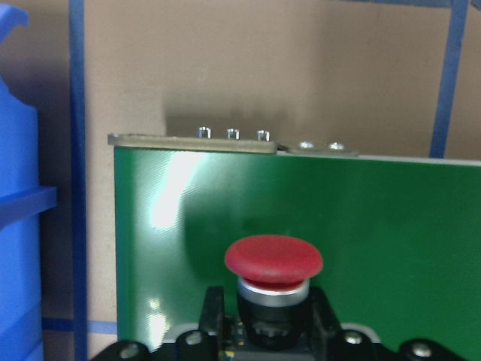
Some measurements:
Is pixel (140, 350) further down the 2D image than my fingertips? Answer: yes
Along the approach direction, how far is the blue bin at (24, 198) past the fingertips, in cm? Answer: 4.7 cm
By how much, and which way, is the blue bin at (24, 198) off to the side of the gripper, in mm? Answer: left by 140 mm
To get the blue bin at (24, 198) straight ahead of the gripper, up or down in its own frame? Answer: up
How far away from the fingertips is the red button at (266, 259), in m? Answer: 0.034 m
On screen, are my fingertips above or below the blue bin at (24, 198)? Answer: below
